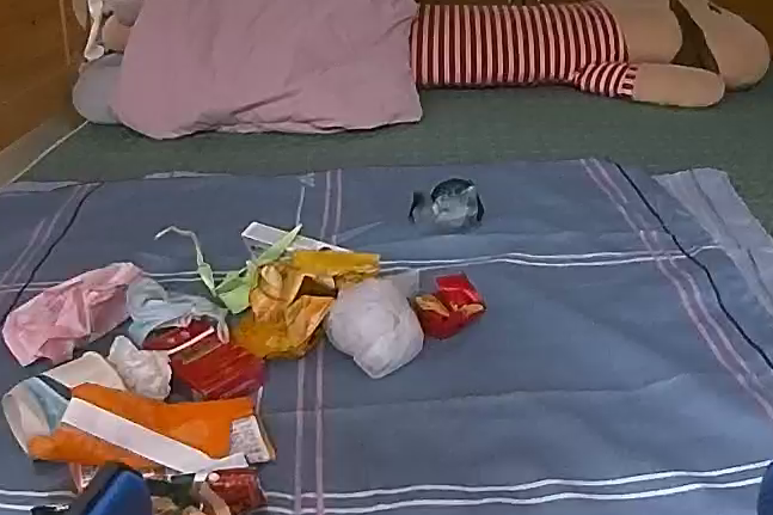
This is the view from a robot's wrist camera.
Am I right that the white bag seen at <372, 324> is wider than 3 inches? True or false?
false

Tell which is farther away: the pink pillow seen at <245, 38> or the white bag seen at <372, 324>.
pink pillow

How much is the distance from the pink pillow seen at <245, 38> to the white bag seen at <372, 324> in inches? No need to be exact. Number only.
30

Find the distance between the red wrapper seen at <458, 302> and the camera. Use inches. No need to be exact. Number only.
24

